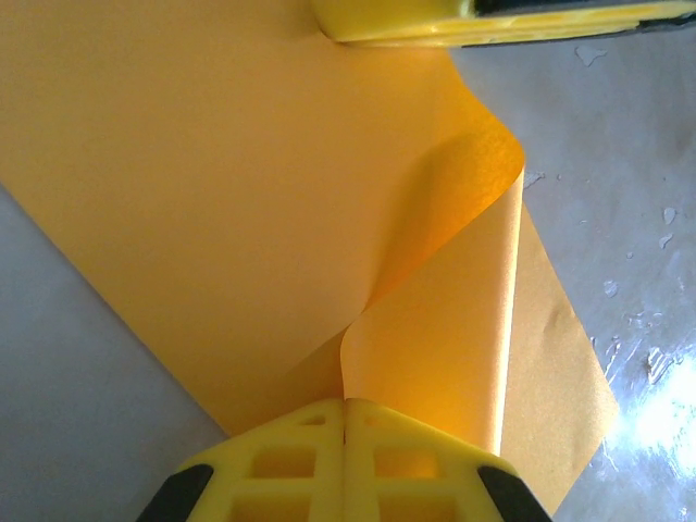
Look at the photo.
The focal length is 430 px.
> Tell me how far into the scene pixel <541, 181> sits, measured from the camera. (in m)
The distance between the lens and pixel <541, 181> is 0.129 m.
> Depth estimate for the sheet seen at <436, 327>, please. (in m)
Along the camera's viewing axis, the sheet seen at <436, 327> is 0.107 m out.
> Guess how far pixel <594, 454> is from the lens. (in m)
In camera coordinates, pixel <594, 454> has a depth of 0.143 m.
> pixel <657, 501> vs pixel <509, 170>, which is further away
Between pixel <509, 170> and pixel <657, 501>, the one that lies farther from the camera is pixel <657, 501>.
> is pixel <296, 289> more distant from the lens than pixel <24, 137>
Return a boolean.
True
